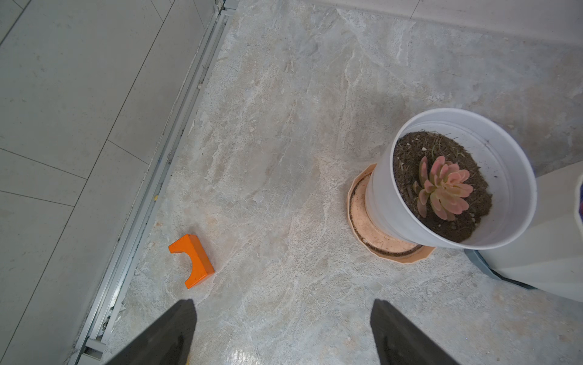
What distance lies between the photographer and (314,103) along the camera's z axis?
35.2 centimetres

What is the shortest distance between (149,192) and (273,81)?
281 mm

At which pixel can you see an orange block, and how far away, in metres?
(193,261), 0.262 metres

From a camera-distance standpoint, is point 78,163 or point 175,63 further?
point 175,63

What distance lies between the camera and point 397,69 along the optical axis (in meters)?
0.36

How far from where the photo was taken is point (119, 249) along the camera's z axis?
329mm

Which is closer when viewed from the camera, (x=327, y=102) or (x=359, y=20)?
(x=327, y=102)

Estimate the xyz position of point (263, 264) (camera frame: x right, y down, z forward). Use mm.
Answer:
(-28, 97, 288)

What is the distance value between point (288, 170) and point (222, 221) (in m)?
0.12

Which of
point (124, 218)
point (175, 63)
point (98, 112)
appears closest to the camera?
point (98, 112)

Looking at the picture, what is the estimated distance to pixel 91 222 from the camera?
292 millimetres

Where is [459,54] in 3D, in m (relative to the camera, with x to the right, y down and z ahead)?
(0.319, -0.232, 0.367)

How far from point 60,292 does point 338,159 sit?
1.396ft

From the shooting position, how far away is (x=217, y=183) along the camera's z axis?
12.58 inches

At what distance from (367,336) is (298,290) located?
0.10m

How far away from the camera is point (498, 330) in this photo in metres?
0.26

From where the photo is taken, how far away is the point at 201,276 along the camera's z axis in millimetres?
256

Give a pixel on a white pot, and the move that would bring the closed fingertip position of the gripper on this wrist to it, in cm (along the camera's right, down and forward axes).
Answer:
(394,214), offset (11.2, -2.8, 11.0)

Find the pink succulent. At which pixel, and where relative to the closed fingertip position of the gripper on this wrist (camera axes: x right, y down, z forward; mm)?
(443, 186), offset (163, -55, 111)

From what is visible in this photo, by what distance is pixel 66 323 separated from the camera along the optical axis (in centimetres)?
28.4
